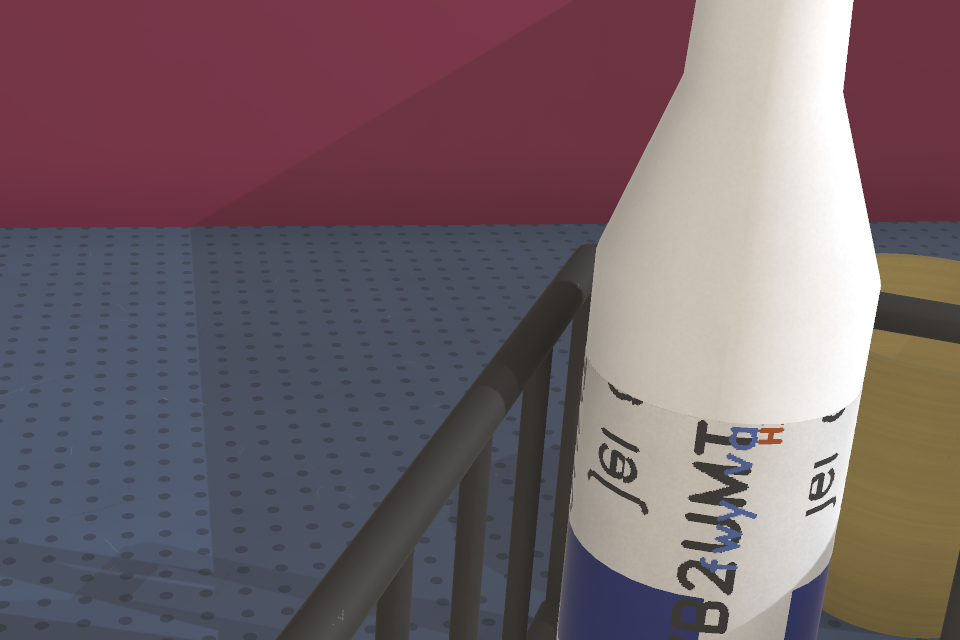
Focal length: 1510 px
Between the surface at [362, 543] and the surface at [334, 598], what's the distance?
1.6 cm
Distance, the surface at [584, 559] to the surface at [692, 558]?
2.9 cm
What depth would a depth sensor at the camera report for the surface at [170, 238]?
69.5 cm
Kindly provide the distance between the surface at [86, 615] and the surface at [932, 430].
23.7 cm
